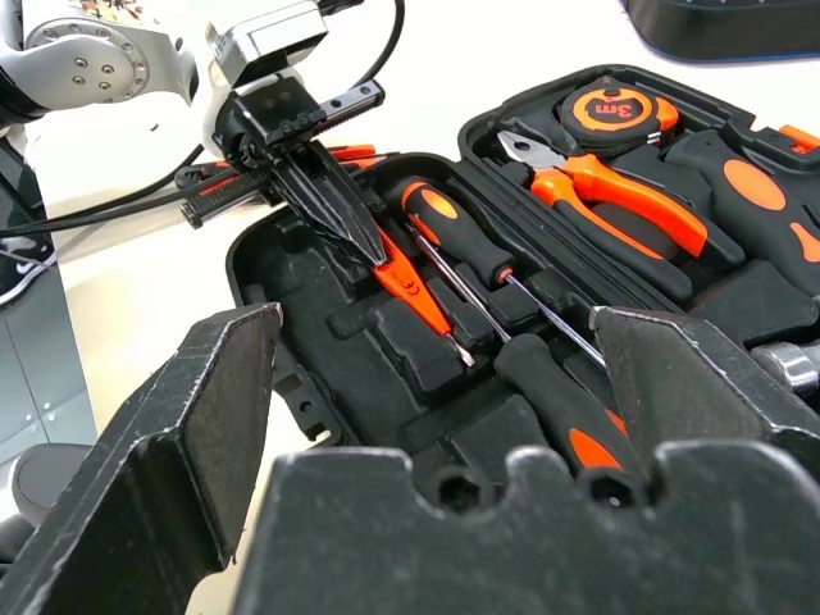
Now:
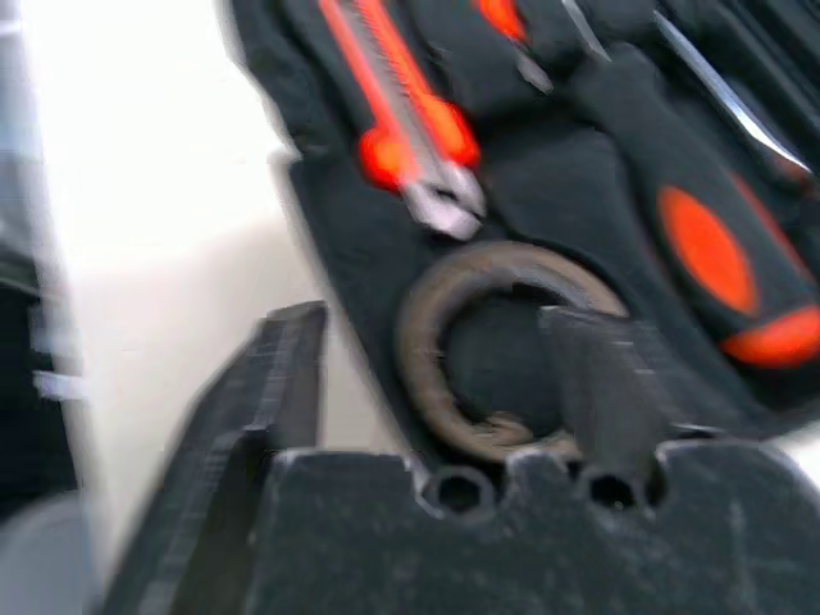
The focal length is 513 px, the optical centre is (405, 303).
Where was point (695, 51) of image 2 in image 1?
[568, 324]
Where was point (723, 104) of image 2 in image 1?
[594, 357]
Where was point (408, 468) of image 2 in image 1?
on the gripper
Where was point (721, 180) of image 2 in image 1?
[602, 420]
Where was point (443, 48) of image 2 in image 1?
[401, 347]
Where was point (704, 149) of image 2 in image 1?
[586, 398]
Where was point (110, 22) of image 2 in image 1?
[152, 344]
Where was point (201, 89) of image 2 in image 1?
hidden
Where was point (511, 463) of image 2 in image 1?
on the gripper
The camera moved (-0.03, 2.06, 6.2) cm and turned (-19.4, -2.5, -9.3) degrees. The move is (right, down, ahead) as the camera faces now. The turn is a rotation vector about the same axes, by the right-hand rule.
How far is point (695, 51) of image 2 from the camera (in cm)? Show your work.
In image 1: (568, 324)
Lens distortion: small
Corrected for the turn = (568, 324) rotated by (19.4, 2.5, 9.3) degrees = (608, 176)
Disparity in y = 176 − 51 = 125 px
Pixels from centre = 176 − 303 = -127 px
Depth = (focal length × move down − pixels from centre × move ahead) / disparity = (513 × 2.06 − (-127) × 6.2) / 125 = (1056.78 − (-787.4)) / 125 = 1844.18 / 125 = 14.8 cm
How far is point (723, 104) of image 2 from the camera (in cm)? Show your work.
In image 1: (594, 357)
Lens distortion: small
Corrected for the turn = (594, 357) rotated by (19.4, 2.5, 9.3) degrees = (625, 214)
Disparity in y = 214 − 104 = 110 px
Pixels from centre = 214 − 303 = -89 px
Depth = (focal length × move down − pixels from centre × move ahead) / disparity = (513 × 2.06 − (-89) × 6.2) / 110 = (1056.78 − (-551.8)) / 110 = 1608.58 / 110 = 14.6 cm
